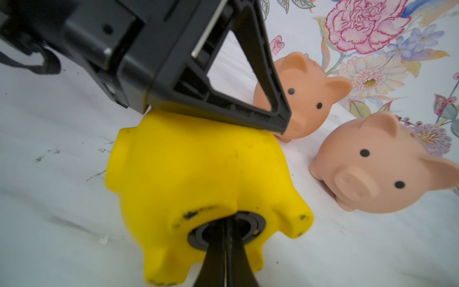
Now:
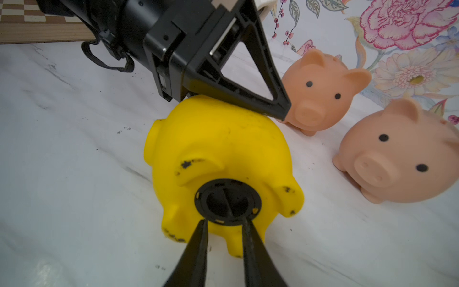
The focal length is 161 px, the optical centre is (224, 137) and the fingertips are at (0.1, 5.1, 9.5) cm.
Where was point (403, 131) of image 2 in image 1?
[383, 146]
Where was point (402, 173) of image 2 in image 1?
[382, 190]
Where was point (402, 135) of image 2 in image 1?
[382, 151]
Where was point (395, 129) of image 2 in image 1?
[375, 144]
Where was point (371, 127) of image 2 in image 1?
[350, 139]
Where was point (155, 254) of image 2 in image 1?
out of view
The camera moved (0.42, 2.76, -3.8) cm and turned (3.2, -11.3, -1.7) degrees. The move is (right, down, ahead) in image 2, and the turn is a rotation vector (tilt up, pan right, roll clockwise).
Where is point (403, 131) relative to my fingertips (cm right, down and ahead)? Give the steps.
In image 1: (383, 146)
Lens distortion: small
Corrected for the turn = (383, 146) rotated by (-3.2, 11.3, 1.7) degrees = (463, 165)
Shift in x = 463 - 403 = 60 px
Pixels from centre = 463 - 224 = 239 px
Depth = (focal length × move right - pixels from centre × move ahead) / shift = (161 × 0.42 - 239 × (-3.8)) / 60 = (67.62 - (-908.2)) / 60 = 975.82 / 60 = 16.3 cm
Right of the camera ≈ 18.3 cm
Down from the camera ≈ -0.6 cm
From the fingertips = (right, down, depth) - fingertips = (18.3, -0.6, 16.3) - (0.1, 5.1, 9.5) = (18.2, -5.7, 6.8) cm
If I closed now, would that point be between the fingertips? no
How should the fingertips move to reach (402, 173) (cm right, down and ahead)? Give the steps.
In image 1: (382, 190)
Lens distortion: small
Corrected for the turn = (382, 190) rotated by (-3.2, 11.3, 1.7) degrees = (464, 223)
Shift in x = 464 - 402 = 62 px
Pixels from centre = 464 - 224 = 240 px
Depth = (focal length × move right - pixels from centre × move ahead) / shift = (161 × 0.42 - 240 × (-3.8)) / 62 = (67.62 - (-912)) / 62 = 979.62 / 62 = 15.8 cm
Right of the camera ≈ 17.6 cm
Down from the camera ≈ 3.3 cm
From the fingertips = (right, down, depth) - fingertips = (17.6, 3.3, 15.8) - (0.1, 5.1, 9.5) = (17.5, -1.8, 6.3) cm
If I closed now, would that point be between the fingertips? no
